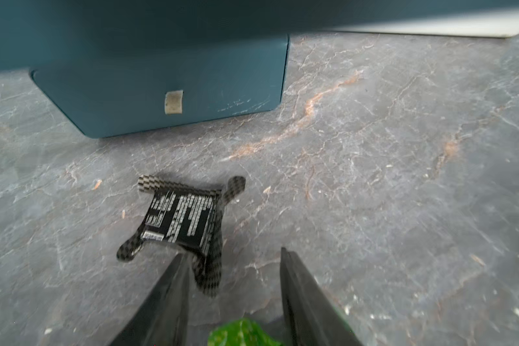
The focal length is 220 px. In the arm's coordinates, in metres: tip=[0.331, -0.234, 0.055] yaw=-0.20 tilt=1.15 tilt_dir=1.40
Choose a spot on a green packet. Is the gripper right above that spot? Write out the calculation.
Green packet: pixel (242, 333)
Going straight down, the gripper lands at: (238, 286)
Error right in the image ≈ 0.002 m
Error up in the image ≈ -0.021 m
Image right, in the arm's axes = (cos(yaw), sin(yaw)) = (cos(-0.20), sin(-0.20)) = (0.980, -0.199)
Image up, in the arm's axes = (-sin(yaw), cos(yaw)) = (0.199, 0.980)
Move = error right × image right + error up × image up = 0.002 × (0.980, -0.199) + (-0.021) × (0.199, 0.980) = (-0.002, -0.021) m
Goal = tip + move = (0.331, -0.234) + (-0.002, -0.021) = (0.329, -0.255) m
Distance to move = √((-0.002)² + (-0.021)²) = 0.021 m
Lined up (within 0.02 m)? 0.021 ≥ 0.02, so no
